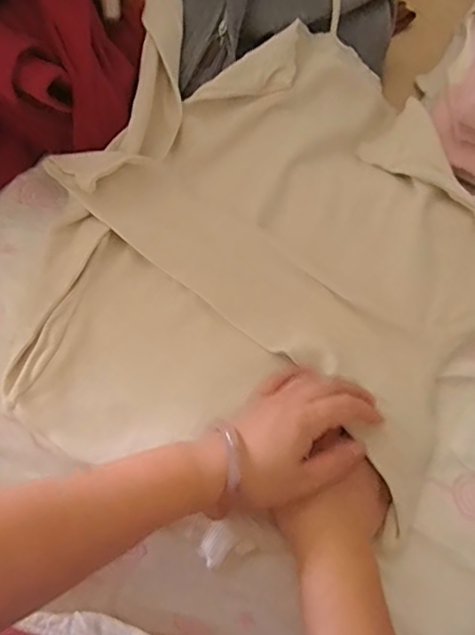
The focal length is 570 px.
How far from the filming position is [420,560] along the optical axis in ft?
1.381

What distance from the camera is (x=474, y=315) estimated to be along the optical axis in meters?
0.521

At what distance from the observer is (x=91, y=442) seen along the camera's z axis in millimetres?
450

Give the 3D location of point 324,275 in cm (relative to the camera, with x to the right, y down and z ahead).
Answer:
(8.2, -3.9, 54.1)

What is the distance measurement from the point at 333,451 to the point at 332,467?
11mm

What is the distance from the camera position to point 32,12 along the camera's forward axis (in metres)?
0.526

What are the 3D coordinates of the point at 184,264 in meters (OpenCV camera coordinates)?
(-0.051, -0.050, 0.551)

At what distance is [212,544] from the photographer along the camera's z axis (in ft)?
1.408

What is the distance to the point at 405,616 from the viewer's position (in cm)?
40.9

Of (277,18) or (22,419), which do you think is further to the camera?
(277,18)

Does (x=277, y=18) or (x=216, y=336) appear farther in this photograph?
(x=277, y=18)

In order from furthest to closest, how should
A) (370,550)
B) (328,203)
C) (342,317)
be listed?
(328,203), (342,317), (370,550)

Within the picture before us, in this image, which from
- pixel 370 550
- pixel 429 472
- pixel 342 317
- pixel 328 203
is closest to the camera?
pixel 370 550

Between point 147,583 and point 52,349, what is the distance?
217mm

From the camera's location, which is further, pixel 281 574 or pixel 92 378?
pixel 92 378

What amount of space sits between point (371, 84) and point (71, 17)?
1.060ft

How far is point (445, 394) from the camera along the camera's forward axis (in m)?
0.487

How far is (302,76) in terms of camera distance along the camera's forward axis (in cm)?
61.6

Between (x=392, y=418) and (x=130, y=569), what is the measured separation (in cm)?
25.3

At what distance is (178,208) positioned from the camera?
1.873 ft

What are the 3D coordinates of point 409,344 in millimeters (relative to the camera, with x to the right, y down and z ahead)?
(151, 24, 503)

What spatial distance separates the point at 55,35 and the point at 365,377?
1.364ft

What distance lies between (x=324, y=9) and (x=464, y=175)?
234mm
